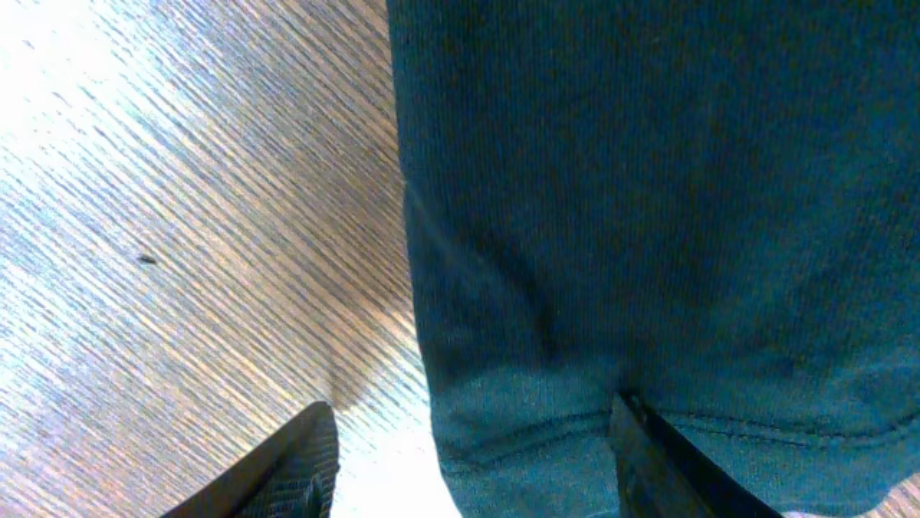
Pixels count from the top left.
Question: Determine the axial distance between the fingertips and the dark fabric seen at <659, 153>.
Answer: around 0.3 inches

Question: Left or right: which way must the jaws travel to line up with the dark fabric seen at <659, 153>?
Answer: right

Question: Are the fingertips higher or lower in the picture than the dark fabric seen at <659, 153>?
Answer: lower

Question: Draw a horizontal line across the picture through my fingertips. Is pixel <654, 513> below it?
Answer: yes

